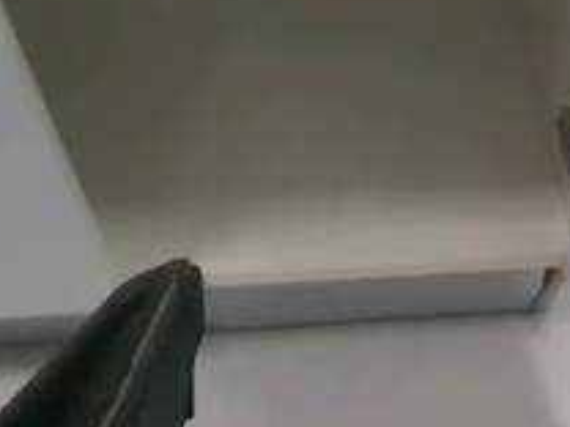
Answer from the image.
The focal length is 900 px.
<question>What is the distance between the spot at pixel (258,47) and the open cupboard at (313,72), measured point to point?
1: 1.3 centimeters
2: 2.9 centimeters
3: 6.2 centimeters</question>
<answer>3: 6.2 centimeters</answer>
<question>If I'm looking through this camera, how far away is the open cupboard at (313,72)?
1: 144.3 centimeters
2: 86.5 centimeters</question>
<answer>2: 86.5 centimeters</answer>
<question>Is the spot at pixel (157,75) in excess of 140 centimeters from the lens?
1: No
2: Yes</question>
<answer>1: No</answer>
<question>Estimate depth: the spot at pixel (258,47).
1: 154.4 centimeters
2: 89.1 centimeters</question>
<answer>2: 89.1 centimeters</answer>
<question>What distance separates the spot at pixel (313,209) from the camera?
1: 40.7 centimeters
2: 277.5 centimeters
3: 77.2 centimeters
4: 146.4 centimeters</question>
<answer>3: 77.2 centimeters</answer>
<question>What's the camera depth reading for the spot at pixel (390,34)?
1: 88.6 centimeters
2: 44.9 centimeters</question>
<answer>1: 88.6 centimeters</answer>
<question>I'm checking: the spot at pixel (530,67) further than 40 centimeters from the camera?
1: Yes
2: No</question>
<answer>1: Yes</answer>
